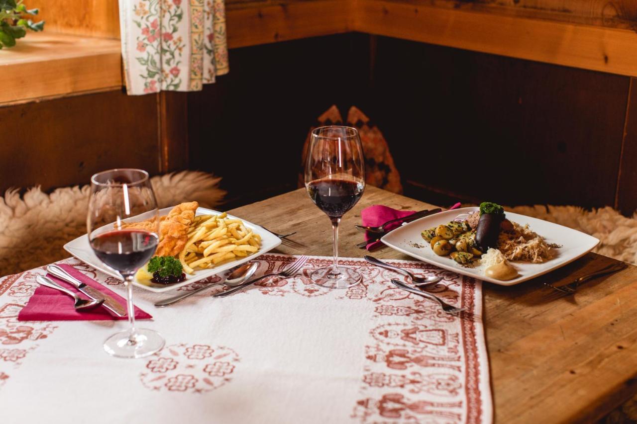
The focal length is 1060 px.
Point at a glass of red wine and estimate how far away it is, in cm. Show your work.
Location: (125, 244)
Edges: (118, 170), (135, 357)
Size in the image = sqrt((135 - 118)^2 + (357 - 170)^2) = 188 px
Actual size ≈ 21.0 cm
Distance from the camera = focal length * actual size / size in the image = 1060 * 21.0 / 188 = 118.4 cm
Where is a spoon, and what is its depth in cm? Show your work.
Location: (227, 283)
Edges: (156, 305), (258, 266)
Size in the image = sqrt((258 - 156)^2 + (305 - 266)^2) = 109 px
Actual size ≈ 14.2 cm
Distance from the camera = focal length * actual size / size in the image = 1060 * 14.2 / 109 = 138.1 cm
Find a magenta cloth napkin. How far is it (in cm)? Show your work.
Location: (65, 304)
Edges: (27, 303), (152, 317)
Size in the image = sqrt((152 - 27)^2 + (317 - 303)^2) = 126 px
Actual size ≈ 15.3 cm
Distance from the camera = focal length * actual size / size in the image = 1060 * 15.3 / 126 = 128.7 cm
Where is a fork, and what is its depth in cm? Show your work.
Location: (281, 274)
Edges: (213, 296), (309, 257)
Size in the image = sqrt((309 - 213)^2 + (296 - 257)^2) = 104 px
Actual size ≈ 13.8 cm
Distance from the camera = focal length * actual size / size in the image = 1060 * 13.8 / 104 = 140.7 cm
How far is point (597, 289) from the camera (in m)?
1.38
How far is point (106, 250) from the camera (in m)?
1.18
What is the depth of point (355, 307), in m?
1.32
